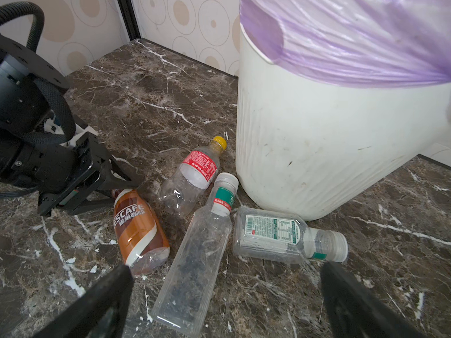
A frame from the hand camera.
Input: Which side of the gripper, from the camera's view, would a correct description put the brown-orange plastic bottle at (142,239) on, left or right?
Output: left
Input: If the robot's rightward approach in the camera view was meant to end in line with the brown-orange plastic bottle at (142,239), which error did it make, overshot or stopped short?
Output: overshot
